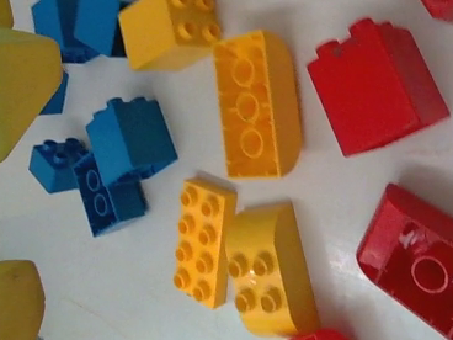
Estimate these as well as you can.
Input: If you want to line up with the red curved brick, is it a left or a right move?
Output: Right.
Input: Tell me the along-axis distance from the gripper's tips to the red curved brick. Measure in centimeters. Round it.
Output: 6 centimetres.
